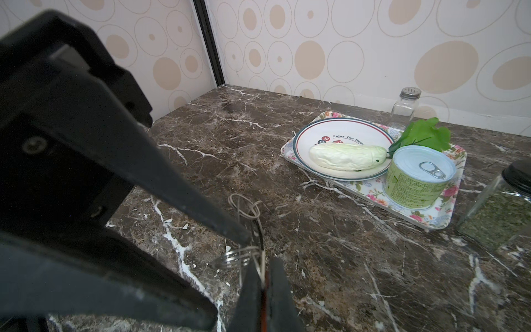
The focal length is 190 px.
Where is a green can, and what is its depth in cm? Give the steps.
Position in the image: (421, 171)
Endpoints: (407, 207), (430, 148)
Span in the image = √((430 - 407)² + (207 - 148)²) = 63 px
Physical span ≈ 9.1 cm
Distance from the camera = focal length × physical span / span in the image = 190 × 9.1 / 63 = 27.4 cm
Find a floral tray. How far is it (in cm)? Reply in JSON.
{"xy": [432, 218], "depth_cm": 27.6}
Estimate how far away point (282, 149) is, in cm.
41.7
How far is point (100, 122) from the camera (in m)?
0.059
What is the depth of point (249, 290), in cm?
7.2
